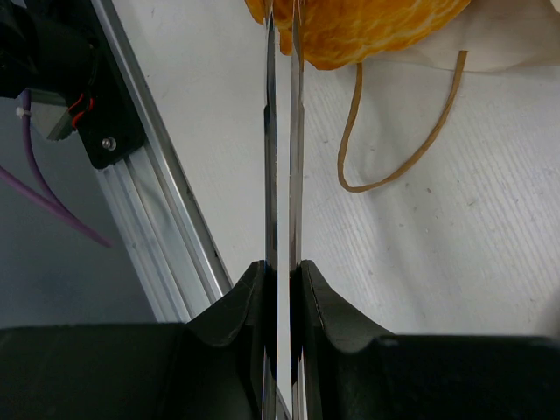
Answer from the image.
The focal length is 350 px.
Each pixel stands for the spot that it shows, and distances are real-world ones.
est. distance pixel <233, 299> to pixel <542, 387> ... 7.7 cm.
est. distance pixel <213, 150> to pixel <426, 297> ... 21.2 cm.
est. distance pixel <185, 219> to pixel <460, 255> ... 23.3 cm.
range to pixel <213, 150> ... 30.4 cm.
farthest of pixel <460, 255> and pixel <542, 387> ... Pixel <460, 255>.
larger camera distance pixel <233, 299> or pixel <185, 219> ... Pixel <185, 219>.
